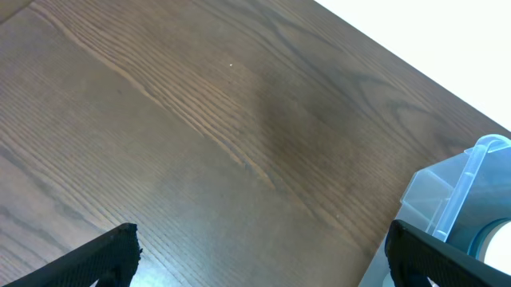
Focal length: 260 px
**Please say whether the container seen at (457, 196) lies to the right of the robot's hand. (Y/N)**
Y

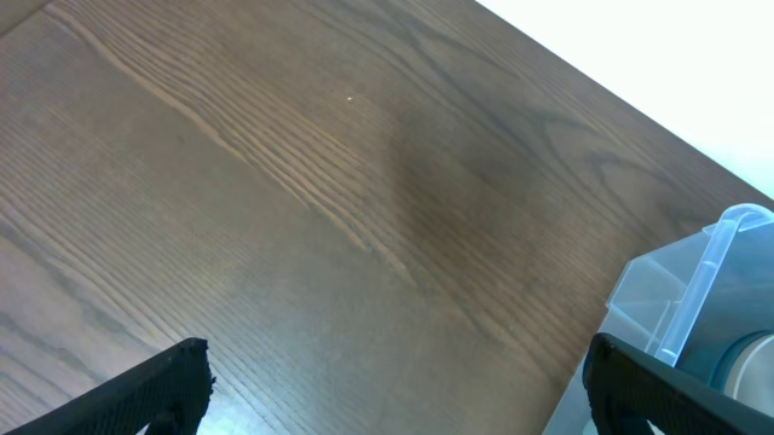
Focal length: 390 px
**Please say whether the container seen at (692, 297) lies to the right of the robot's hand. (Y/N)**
Y

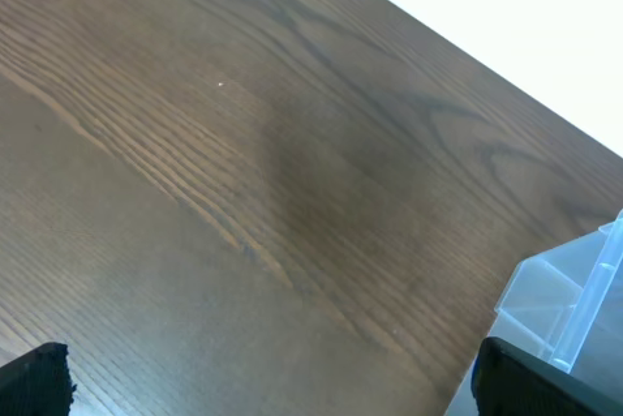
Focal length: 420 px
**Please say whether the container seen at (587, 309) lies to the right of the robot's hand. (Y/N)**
Y

